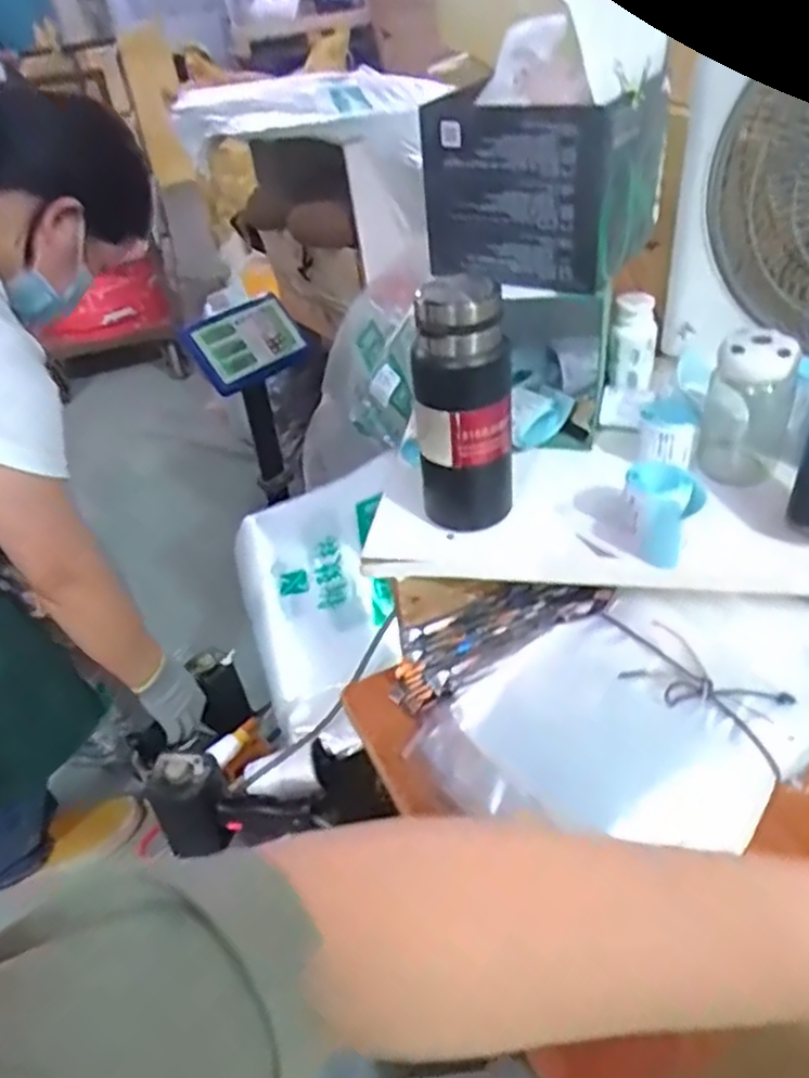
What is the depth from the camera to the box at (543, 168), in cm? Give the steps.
Edge pixels: (423, 182), (660, 182)
Physical size across the line of sight ≈ 22.3 cm
Size in the image = 660 − 423 = 237 px
Focal length ≈ 750 px
Distance = focal length × physical size / size in the image = 750 × 22.3 / 237 = 70.6 cm
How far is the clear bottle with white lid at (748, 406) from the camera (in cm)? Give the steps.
Edge pixels: (765, 329), (729, 485)
Physical size across the line of sight ≈ 14.7 cm
Size in the image = √((765 − 729)² + (485 − 329)²) = 160 px
Distance = focal length × physical size / size in the image = 750 × 14.7 / 160 = 68.9 cm
